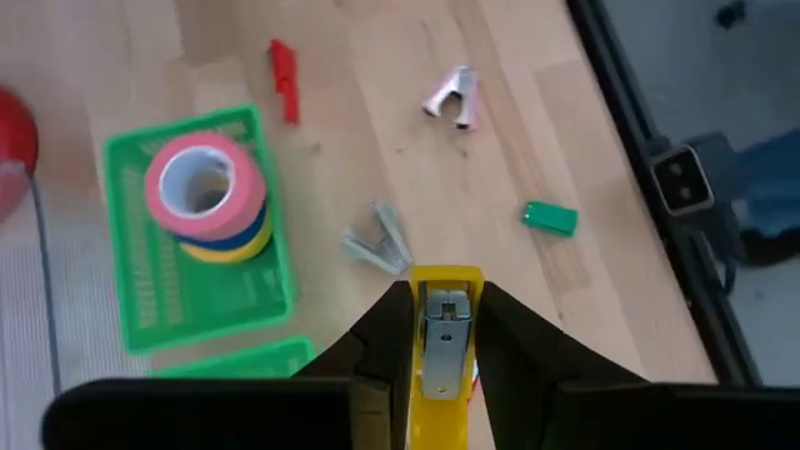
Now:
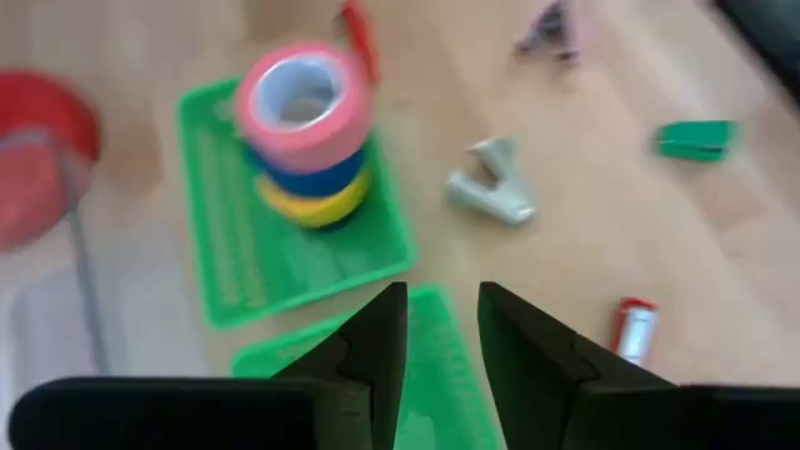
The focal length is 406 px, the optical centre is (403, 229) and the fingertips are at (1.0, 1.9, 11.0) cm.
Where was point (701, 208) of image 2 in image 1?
[547, 274]
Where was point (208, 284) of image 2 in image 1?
[127, 313]
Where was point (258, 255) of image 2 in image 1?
[177, 282]
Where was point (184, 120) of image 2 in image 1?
[110, 164]
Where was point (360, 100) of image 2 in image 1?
[255, 181]
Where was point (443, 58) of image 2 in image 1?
[358, 107]
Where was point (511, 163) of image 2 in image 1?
[395, 225]
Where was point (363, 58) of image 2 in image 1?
[285, 100]
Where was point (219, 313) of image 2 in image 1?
[134, 339]
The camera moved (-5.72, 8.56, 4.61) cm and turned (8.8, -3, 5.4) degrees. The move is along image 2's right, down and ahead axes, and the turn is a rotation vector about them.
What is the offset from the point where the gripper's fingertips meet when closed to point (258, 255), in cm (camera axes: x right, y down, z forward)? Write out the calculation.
Match in image 1: (177, 282)
Lens distortion: small
With the camera's turn undone = (177, 282) rotated by (-8.8, 3, -5.4) degrees = (205, 365)
Disparity in y = 365 - 255 = 110 px
Pixels from centre = 365 - 229 = 136 px
Depth = (focal length * move down - pixels from centre * move ahead) / disparity = (406 * 8.56 - 136 * 4.61) / 110 = (3475.36 - 626.96) / 110 = 2848.4 / 110 = 25.9 cm
Right of the camera = (x - centre x) * depth / focal length = (258 - 403) * 25.9 / 406 = -9.2 cm
Down from the camera = (y - centre y) * depth / focal length = (255 - 229) * 25.9 / 406 = 1.7 cm
From the fingertips = (right, down, depth) - fingertips = (-9.2, 1.7, 25.9) - (1.0, 1.9, 11.0) = (-10.2, -0.2, 14.9) cm
Between the fingers? no
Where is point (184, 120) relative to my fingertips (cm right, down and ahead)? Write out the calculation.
Match in image 1: (110, 164)
Lens distortion: small
With the camera's turn undone = (110, 164) rotated by (-8.8, 3, -5.4) degrees = (141, 254)
Disparity in y = 254 - 120 = 134 px
Pixels from centre = 254 - 229 = 25 px
Depth = (focal length * move down - pixels from centre * move ahead) / disparity = (406 * 8.56 - 25 * 4.61) / 134 = (3475.36 - 115.25) / 134 = 3360.11 / 134 = 25.1 cm
Right of the camera ≈ -13.7 cm
Down from the camera ≈ -6.8 cm
From the fingertips = (right, down, depth) - fingertips = (-13.7, -6.8, 25.1) - (1.0, 1.9, 11.0) = (-14.7, -8.7, 14.1) cm
Between the fingers? no
